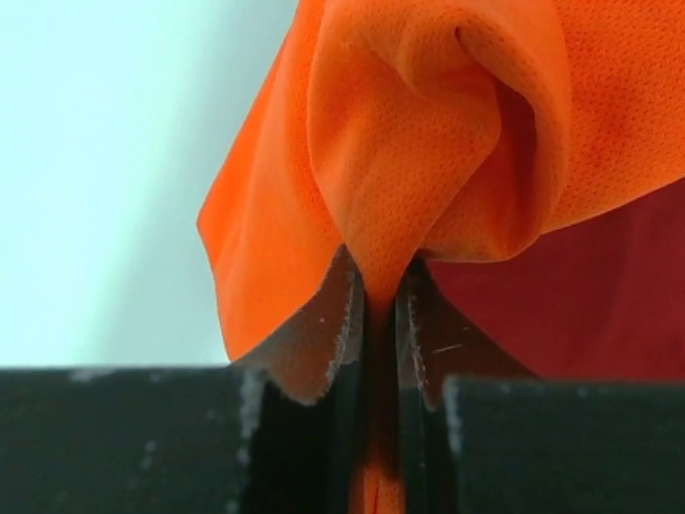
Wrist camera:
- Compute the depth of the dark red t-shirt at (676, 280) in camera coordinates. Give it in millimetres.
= 298
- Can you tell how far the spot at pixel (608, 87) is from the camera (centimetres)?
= 14.3
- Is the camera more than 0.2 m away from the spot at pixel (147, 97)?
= Yes
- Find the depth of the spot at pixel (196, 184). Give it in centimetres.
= 40.1
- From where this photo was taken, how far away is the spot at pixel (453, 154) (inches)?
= 4.8
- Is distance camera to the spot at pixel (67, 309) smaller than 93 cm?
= Yes
